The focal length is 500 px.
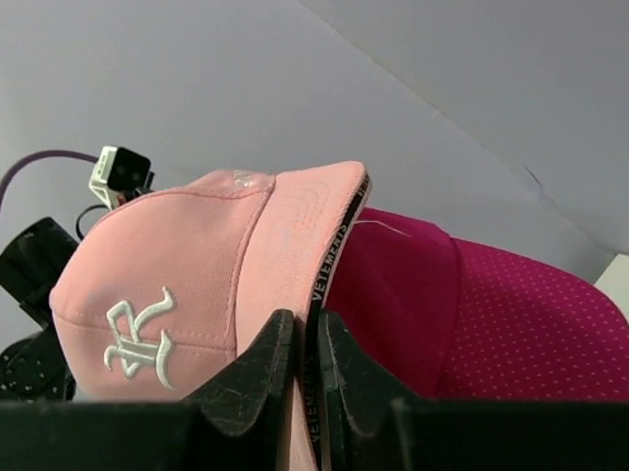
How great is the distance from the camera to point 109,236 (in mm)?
209

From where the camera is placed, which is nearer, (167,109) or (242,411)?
(242,411)

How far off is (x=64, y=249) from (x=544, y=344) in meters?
0.40

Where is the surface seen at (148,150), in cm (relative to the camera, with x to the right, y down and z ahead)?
(-21.2, -10.8, 63.5)

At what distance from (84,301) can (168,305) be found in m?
0.04

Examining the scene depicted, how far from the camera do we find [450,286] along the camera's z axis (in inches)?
8.54

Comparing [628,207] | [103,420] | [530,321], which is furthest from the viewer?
[628,207]

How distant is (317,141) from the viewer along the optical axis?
0.66 meters

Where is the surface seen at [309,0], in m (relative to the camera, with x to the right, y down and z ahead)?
(-0.006, -0.287, 0.615)

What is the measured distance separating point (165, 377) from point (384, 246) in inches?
4.02

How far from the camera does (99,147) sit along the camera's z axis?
62.9cm

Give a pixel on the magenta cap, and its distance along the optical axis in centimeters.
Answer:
(502, 328), 20.5 centimeters

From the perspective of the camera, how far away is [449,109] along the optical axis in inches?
25.49

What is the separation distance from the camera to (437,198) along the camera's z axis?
69.2cm

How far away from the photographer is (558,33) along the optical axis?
37.4 cm

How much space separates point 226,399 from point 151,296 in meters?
0.12

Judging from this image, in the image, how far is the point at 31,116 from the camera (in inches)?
24.34

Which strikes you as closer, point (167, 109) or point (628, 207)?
point (628, 207)
